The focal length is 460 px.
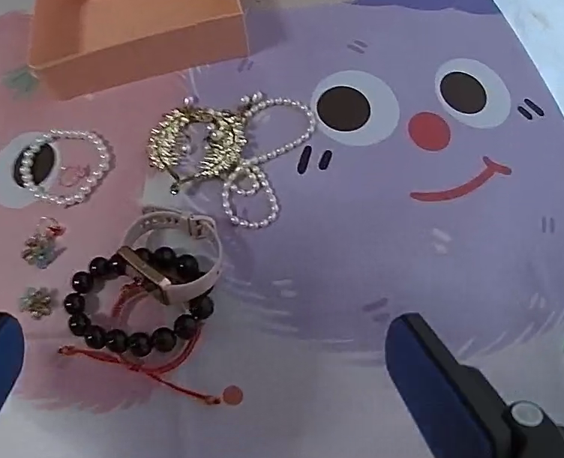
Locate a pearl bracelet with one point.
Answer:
[69, 169]

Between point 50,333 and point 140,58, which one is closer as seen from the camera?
point 50,333

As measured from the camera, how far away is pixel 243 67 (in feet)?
1.142

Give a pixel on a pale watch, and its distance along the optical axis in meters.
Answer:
(181, 247), 0.299 meters

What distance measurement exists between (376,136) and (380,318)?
12.8cm

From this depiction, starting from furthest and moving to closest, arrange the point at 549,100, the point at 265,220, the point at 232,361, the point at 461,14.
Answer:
the point at 461,14 → the point at 549,100 → the point at 265,220 → the point at 232,361

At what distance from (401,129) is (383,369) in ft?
0.553

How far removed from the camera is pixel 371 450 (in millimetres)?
254

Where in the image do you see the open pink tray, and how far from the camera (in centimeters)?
[140, 45], 31.1 centimeters

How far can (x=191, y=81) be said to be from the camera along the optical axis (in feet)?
1.132

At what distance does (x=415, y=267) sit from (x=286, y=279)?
84mm

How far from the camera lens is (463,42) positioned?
0.352 meters

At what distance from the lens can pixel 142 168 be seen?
320 mm

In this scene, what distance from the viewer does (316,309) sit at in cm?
28.3

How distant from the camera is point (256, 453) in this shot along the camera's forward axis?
25.5cm

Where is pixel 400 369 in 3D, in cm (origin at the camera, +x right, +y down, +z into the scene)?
(3.2, 3.7, 11.4)

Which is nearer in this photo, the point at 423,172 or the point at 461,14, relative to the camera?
the point at 423,172

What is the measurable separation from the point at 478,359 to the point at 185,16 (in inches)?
14.13

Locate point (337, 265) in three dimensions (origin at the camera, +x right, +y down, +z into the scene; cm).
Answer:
(3.6, 2.4, 29.2)

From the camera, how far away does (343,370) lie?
0.271 metres

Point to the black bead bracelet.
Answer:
[140,303]
